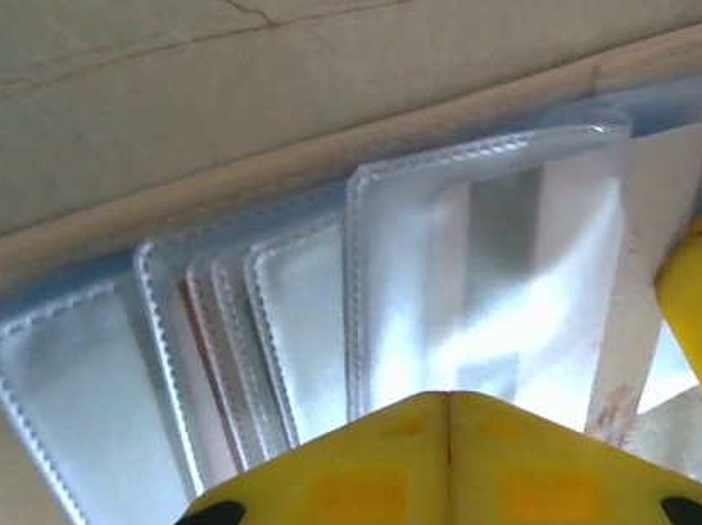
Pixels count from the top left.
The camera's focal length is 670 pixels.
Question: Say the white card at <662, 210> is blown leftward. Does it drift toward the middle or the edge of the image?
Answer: The middle.

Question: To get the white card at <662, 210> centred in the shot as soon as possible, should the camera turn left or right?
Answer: Right.

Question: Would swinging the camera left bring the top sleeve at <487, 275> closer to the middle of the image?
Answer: No.

